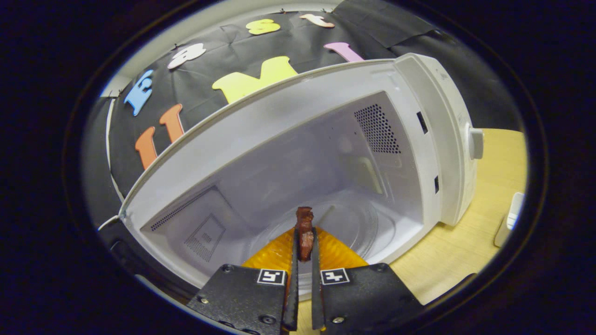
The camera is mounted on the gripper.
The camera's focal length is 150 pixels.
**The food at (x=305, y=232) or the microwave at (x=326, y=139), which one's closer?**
food

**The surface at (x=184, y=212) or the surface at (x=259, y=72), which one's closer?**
surface at (x=184, y=212)

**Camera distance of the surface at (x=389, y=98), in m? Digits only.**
0.097

